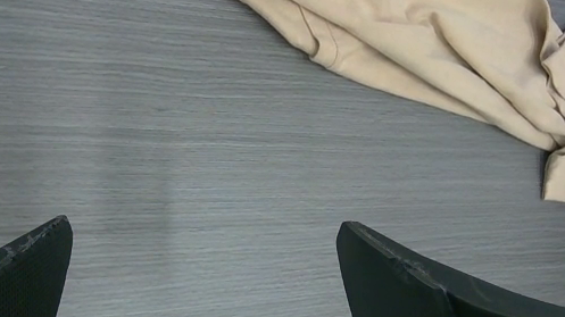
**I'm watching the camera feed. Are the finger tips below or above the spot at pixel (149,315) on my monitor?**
Above.

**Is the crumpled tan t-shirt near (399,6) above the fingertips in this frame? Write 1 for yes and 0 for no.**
1.

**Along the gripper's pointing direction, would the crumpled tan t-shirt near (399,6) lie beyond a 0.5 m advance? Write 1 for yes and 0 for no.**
0

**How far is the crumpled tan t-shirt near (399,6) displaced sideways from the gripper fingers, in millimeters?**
Right by 156 mm.

